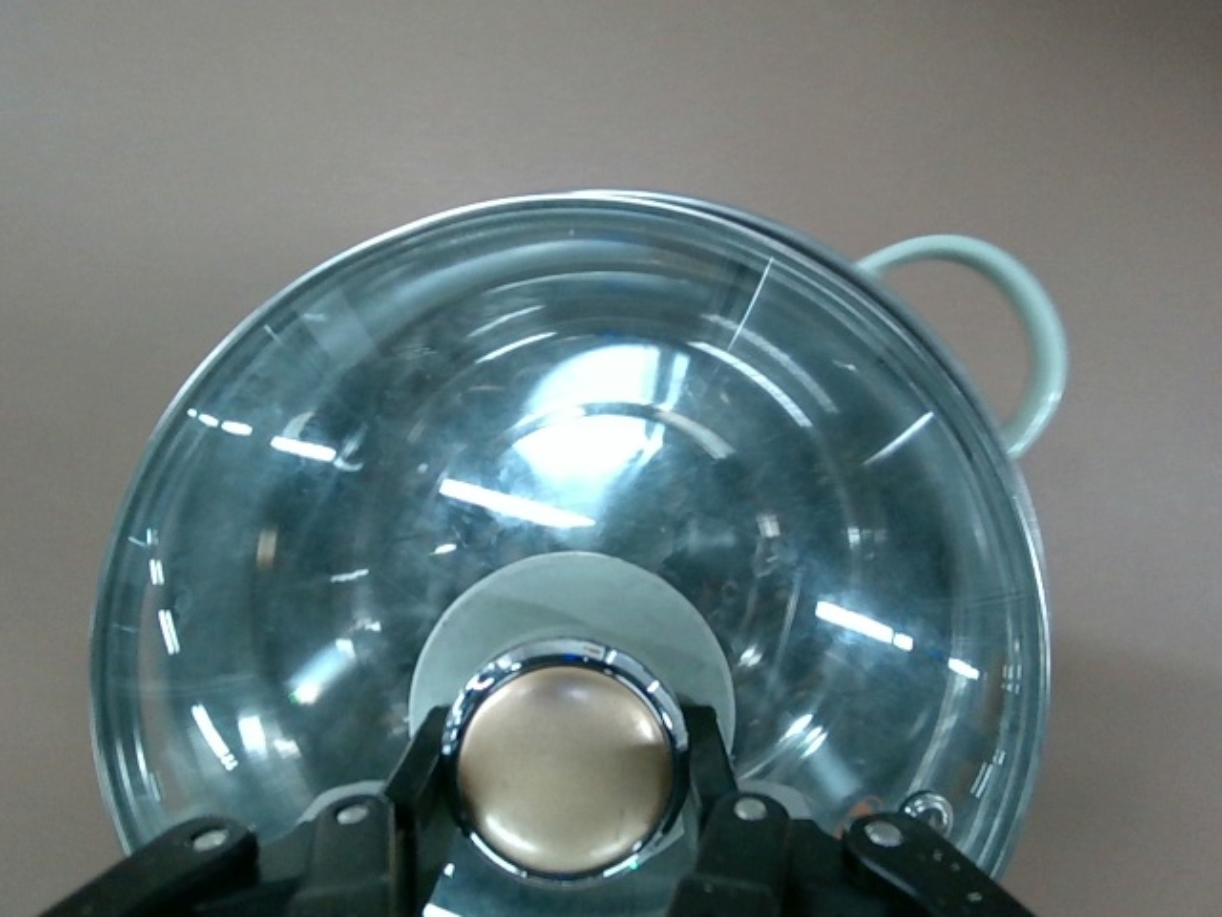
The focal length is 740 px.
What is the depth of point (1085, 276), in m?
0.323
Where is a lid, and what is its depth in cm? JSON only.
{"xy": [652, 383], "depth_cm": 20.1}
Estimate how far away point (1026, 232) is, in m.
0.321
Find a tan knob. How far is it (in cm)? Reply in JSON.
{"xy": [566, 768], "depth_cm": 13.6}
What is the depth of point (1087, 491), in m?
0.332
